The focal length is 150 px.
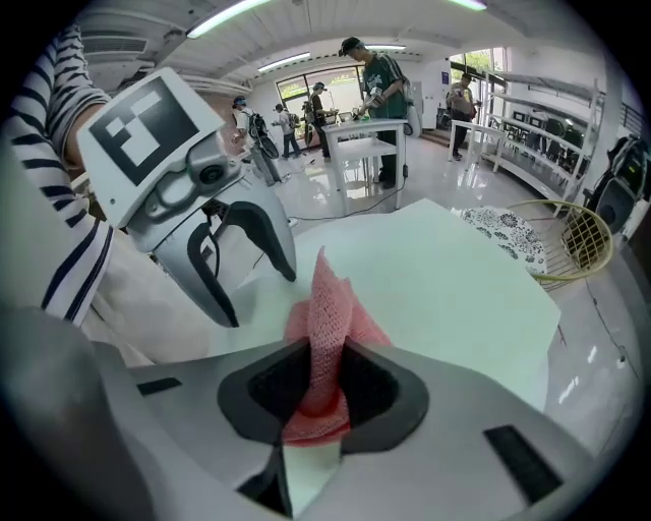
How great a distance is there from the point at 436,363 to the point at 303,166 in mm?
3585

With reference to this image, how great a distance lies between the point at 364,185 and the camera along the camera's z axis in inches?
71.12

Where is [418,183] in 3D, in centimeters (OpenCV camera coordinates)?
(116.9, -99.2, 164.1)

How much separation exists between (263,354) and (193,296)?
79mm

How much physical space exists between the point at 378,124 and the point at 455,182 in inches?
59.59

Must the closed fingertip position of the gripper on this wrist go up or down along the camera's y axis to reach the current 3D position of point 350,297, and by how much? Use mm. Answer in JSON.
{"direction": "up", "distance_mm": 29}

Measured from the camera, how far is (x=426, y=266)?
140mm

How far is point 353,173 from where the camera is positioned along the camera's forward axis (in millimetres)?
2126

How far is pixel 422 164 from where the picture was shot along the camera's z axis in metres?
2.020

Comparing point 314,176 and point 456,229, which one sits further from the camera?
point 314,176

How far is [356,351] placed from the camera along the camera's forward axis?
82mm

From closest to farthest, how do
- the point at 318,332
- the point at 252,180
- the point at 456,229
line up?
the point at 318,332, the point at 252,180, the point at 456,229

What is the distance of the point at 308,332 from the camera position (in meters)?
0.101

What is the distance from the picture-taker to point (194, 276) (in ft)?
0.322

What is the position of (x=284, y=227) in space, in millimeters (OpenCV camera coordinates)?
(-40, -34, 144)

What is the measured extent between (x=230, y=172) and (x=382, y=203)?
1631mm

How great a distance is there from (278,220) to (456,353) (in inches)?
7.44

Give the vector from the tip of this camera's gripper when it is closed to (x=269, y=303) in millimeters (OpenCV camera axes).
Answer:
(-52, -10, 47)

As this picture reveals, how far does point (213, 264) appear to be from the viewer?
145.7 cm

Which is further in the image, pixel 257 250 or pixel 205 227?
pixel 257 250

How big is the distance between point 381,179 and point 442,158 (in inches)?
69.51

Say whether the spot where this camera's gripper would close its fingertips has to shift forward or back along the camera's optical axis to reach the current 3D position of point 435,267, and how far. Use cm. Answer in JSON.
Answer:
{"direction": "forward", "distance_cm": 2.9}

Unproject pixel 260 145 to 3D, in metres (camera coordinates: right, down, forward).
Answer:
(-1.013, -1.844, 1.966)

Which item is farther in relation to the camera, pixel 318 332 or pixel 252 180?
pixel 252 180

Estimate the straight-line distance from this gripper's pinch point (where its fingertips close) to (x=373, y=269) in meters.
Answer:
0.088

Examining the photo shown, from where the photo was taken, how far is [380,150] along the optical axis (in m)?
0.995

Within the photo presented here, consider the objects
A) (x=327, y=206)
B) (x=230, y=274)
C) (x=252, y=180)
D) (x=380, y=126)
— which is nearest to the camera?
(x=252, y=180)
